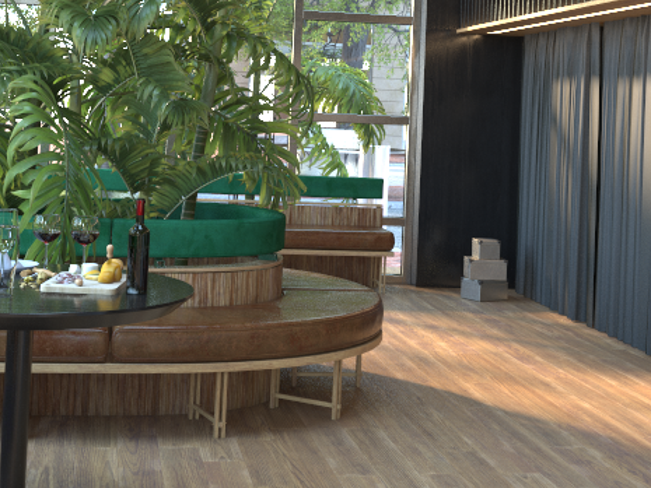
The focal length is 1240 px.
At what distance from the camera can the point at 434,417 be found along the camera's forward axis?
5.77 metres

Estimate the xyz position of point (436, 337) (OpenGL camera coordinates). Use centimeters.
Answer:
(68, -56, -778)

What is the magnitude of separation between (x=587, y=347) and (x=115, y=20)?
3.63 m

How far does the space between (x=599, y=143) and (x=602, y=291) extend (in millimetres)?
971

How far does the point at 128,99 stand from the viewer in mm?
5786

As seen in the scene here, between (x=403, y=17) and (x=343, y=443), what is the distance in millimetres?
5373

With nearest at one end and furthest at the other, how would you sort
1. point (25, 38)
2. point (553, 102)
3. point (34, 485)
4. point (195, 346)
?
point (34, 485)
point (195, 346)
point (25, 38)
point (553, 102)

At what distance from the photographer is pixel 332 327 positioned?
5.43m

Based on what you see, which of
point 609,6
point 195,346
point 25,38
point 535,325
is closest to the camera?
point 195,346

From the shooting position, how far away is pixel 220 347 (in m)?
5.11

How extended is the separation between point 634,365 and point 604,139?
1.68 meters

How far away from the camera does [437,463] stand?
502cm

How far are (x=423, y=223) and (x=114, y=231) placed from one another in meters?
4.82

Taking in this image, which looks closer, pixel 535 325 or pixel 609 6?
pixel 609 6

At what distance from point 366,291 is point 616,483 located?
181 centimetres

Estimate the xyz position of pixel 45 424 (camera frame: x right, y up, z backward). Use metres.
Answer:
(-1.16, -0.74, -5.32)

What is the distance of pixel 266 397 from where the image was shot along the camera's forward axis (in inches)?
233

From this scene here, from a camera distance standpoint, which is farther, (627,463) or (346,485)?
(627,463)

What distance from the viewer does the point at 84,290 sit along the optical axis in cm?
391

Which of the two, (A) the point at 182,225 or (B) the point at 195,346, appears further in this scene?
(A) the point at 182,225

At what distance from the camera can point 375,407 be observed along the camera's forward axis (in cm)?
590

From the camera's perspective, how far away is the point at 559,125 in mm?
8921

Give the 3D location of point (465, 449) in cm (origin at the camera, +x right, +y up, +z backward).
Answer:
(57, -82, -525)
